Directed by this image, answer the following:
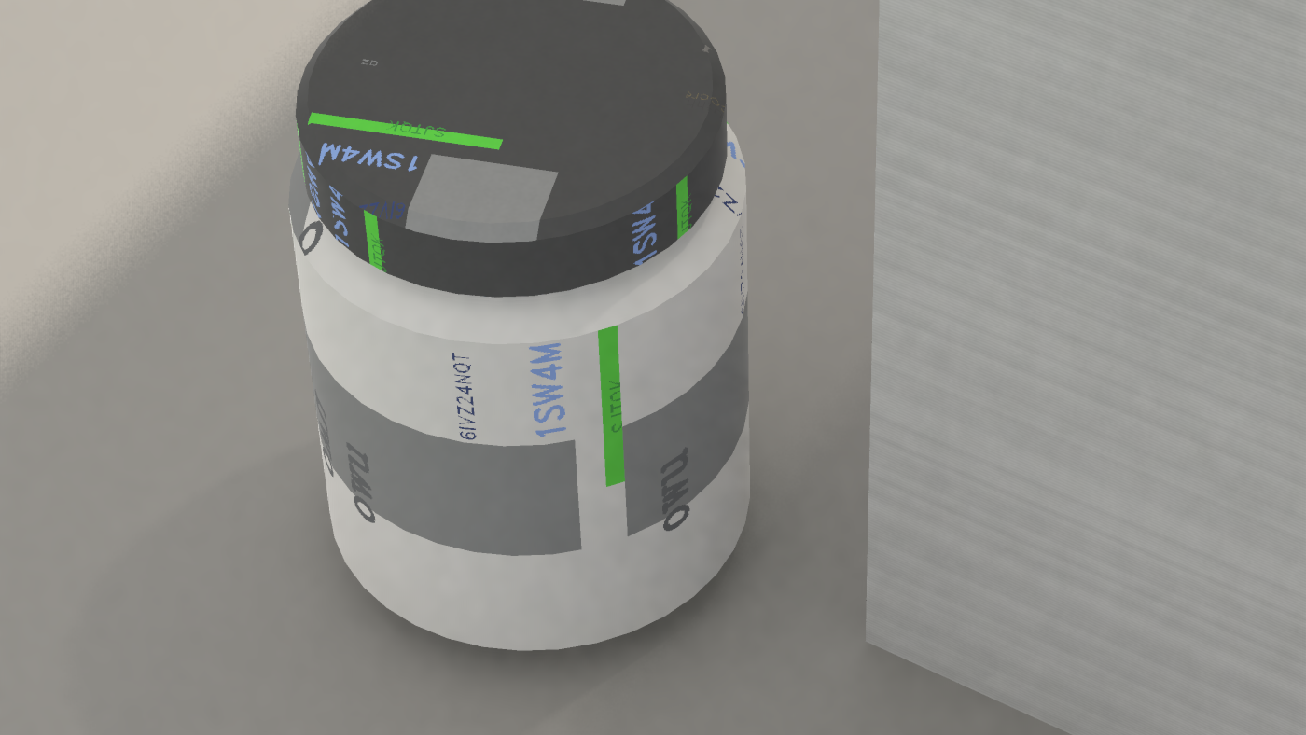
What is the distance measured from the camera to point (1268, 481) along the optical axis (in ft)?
1.678

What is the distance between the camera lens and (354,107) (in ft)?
1.775

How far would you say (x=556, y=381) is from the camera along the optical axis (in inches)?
21.23

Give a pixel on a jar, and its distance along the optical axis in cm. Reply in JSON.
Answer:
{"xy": [525, 312], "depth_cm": 53.3}

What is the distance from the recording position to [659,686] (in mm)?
584

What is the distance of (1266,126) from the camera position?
1.538 feet

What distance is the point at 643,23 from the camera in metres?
0.553

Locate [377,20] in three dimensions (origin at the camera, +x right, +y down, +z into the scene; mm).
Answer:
(-43, -54, 556)

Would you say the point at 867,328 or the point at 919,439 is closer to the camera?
the point at 919,439

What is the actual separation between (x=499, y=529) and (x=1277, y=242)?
14.2 cm

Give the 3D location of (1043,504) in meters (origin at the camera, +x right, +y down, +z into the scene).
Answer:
(0.059, 0.021, 0.542)

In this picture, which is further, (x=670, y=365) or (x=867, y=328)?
(x=867, y=328)

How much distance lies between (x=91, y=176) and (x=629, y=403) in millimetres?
170

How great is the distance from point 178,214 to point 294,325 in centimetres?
3.9

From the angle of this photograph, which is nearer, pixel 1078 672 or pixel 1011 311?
pixel 1011 311

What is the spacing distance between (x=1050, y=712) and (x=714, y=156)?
0.356 ft

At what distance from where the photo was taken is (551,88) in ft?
1.782

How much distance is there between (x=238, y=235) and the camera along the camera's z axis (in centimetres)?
66.4
